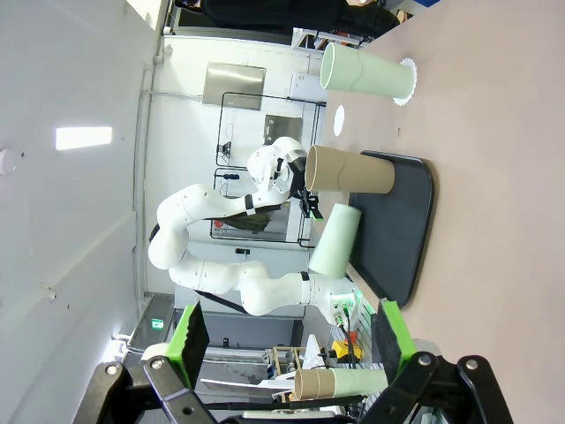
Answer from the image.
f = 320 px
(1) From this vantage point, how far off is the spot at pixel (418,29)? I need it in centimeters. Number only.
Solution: 48.1
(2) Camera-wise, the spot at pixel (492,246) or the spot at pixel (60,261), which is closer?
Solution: spot at pixel (492,246)
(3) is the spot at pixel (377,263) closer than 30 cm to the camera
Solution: no
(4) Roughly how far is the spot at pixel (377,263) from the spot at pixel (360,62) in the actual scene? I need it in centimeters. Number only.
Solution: 38.5
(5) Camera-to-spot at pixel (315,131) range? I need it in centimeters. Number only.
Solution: 423.2
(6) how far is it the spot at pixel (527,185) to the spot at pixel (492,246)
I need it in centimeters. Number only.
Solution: 8.6
